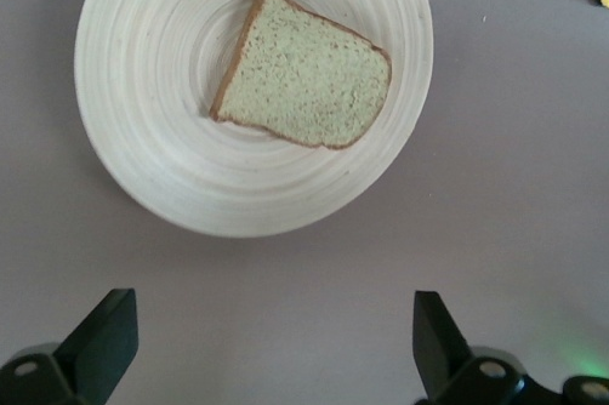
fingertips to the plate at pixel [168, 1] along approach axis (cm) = 20
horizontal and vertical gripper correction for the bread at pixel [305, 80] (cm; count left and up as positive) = [-1, 9]
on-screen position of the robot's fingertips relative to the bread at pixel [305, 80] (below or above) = below
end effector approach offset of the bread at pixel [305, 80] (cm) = 25
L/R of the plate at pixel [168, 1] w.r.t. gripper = left
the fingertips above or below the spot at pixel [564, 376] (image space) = above
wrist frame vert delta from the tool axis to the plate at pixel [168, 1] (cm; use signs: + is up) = 15
